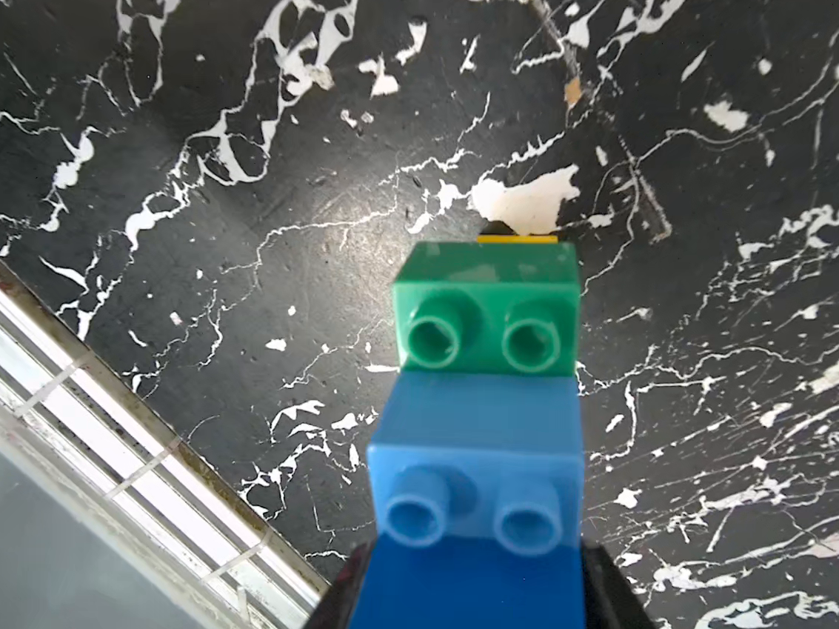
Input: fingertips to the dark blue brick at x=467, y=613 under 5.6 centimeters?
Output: yes
